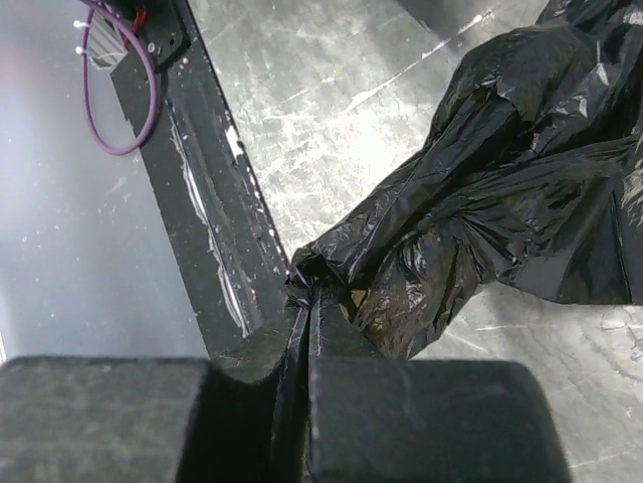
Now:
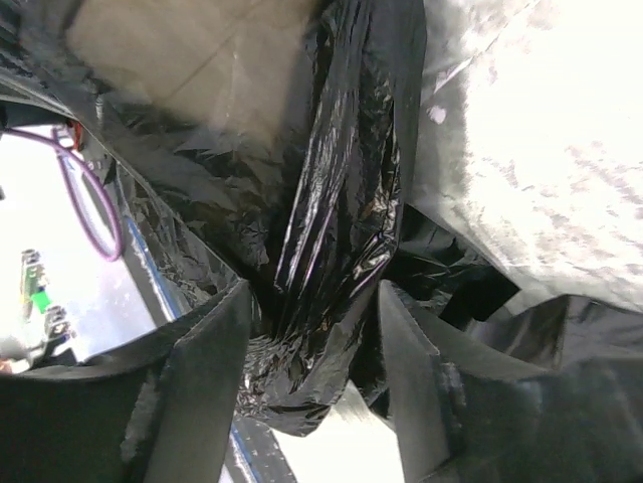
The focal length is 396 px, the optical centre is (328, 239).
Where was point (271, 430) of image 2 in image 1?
hidden
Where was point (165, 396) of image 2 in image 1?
on the gripper
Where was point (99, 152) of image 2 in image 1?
[164, 40]
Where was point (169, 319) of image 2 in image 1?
[193, 205]
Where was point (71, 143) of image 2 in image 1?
[121, 34]
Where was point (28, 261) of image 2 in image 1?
out of view
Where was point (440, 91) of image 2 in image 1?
out of view
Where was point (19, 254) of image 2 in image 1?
out of view
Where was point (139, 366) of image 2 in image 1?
on the gripper
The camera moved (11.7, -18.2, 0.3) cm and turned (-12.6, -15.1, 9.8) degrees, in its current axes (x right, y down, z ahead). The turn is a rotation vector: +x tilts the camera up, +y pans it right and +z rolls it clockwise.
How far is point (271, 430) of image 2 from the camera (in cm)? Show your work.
Same point in image 1: hidden, so can't triangulate
Depth ~ 32.1 cm
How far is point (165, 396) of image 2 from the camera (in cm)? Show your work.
Same point in image 1: it moves with the camera, so can't triangulate
Depth ~ 7.4 cm
